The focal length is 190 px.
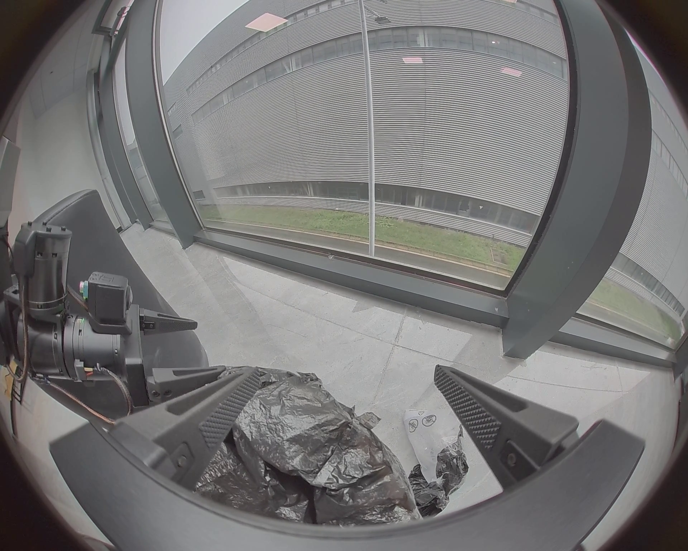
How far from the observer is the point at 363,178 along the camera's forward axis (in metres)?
0.41

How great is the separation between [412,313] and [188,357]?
0.51 meters

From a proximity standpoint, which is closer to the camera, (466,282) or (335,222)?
(466,282)

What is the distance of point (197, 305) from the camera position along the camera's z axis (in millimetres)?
518

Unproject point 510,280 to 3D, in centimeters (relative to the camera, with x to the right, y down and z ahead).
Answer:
(41.6, 1.0, 36.3)

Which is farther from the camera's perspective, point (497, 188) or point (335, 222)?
point (335, 222)

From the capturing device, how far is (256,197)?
23.71 inches

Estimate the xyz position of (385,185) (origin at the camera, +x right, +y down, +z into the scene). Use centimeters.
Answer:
(9.9, -21.2, 39.9)

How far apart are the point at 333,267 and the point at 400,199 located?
25.3 cm

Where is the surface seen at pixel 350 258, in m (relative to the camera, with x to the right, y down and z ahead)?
(0.025, -0.053, 0.544)

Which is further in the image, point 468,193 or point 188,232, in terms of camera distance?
point 188,232

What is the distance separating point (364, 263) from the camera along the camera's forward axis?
1.711 feet

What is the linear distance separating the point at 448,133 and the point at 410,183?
0.429 feet

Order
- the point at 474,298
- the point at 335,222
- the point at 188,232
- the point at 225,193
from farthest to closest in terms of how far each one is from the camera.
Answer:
the point at 188,232
the point at 225,193
the point at 335,222
the point at 474,298

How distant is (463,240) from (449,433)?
0.39 meters

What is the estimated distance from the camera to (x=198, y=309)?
50.5 cm

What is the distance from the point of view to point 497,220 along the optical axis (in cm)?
31.9

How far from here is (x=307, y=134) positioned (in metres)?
0.40

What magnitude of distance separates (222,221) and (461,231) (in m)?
0.95

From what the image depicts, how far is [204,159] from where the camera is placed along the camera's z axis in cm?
58.9

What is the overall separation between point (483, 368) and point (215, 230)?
1.16 metres

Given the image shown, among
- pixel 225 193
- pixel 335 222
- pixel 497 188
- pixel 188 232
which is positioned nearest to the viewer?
pixel 497 188

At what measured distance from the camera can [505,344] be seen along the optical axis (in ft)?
1.06
